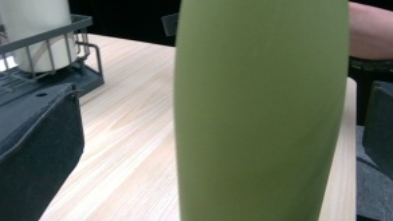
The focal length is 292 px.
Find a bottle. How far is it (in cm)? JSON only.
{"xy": [260, 70], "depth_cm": 8.5}
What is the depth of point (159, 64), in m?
0.515
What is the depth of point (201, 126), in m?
0.098
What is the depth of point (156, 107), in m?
0.382
